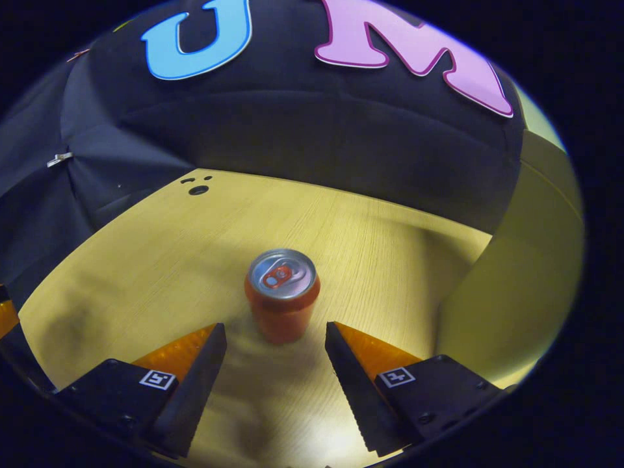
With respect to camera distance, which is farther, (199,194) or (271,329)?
(199,194)

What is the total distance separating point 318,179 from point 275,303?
1.361 feet

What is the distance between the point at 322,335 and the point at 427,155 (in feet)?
1.273

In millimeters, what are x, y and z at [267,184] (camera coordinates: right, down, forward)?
(-110, -146, 515)

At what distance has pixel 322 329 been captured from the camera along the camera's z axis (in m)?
0.227

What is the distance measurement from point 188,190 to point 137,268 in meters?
0.312

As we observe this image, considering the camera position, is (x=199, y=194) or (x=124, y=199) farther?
(x=124, y=199)

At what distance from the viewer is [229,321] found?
22.1 centimetres

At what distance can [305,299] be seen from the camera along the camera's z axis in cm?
14.3

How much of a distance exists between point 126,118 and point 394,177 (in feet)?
2.574

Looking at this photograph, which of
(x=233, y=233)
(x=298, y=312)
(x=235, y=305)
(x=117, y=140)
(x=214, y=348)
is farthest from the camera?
(x=117, y=140)

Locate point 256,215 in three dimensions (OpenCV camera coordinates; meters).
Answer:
(-0.109, -0.042, 0.401)

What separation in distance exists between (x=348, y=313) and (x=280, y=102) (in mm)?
421

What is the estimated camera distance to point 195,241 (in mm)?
329

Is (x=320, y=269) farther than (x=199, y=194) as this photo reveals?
No

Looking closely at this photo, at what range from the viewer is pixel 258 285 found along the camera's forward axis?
0.140 meters

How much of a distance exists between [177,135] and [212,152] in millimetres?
132

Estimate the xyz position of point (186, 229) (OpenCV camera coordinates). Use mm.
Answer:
(-243, -13, 356)

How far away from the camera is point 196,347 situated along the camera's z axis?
0.094m

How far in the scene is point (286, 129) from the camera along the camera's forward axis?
384 millimetres

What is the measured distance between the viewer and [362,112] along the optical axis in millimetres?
309

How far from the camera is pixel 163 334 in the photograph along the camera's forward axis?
18.5 centimetres

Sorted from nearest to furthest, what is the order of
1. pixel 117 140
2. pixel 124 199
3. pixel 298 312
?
pixel 298 312 → pixel 117 140 → pixel 124 199
